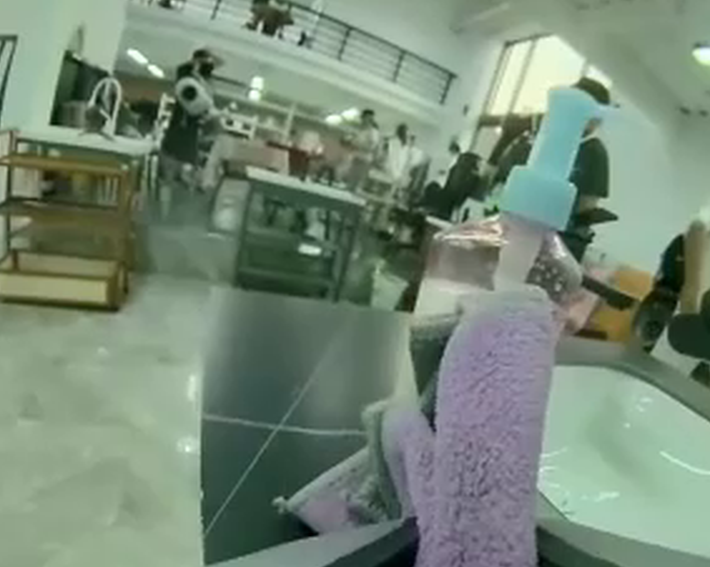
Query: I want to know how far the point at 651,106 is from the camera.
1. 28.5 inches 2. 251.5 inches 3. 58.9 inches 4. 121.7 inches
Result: 4
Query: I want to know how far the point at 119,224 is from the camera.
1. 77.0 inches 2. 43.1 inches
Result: 1
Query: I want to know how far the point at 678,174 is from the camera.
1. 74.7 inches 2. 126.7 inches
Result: 2
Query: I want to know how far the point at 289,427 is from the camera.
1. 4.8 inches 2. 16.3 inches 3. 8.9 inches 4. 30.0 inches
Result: 3
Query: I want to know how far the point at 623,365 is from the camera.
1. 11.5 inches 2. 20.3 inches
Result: 2
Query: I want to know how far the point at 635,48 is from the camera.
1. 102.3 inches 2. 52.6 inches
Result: 1
